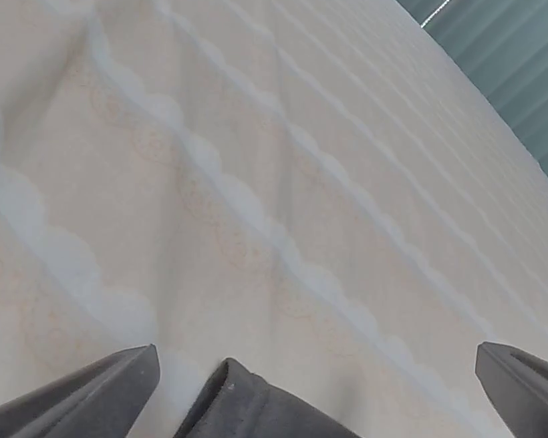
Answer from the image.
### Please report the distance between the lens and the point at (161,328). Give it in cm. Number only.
11.5

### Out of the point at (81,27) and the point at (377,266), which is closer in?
point at (81,27)

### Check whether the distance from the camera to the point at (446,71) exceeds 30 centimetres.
Yes.

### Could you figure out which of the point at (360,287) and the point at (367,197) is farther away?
point at (367,197)

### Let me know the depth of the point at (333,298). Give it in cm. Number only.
16.5

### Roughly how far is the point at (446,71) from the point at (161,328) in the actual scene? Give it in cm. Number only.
83.8

